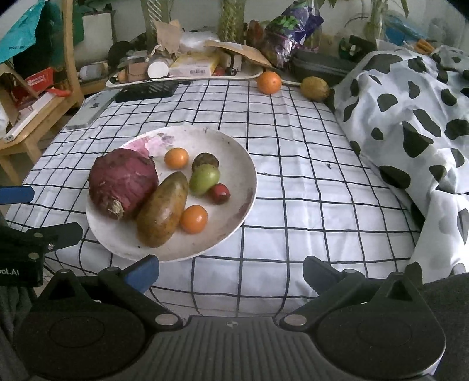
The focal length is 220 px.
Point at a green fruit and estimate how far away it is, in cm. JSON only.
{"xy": [205, 176], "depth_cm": 23.6}
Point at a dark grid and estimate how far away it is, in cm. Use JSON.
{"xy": [321, 204], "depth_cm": 25.3}
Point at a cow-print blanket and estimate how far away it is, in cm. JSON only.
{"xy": [401, 107], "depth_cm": 29.1}
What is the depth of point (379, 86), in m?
0.31
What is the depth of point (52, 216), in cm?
23.7
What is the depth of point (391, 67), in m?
0.30
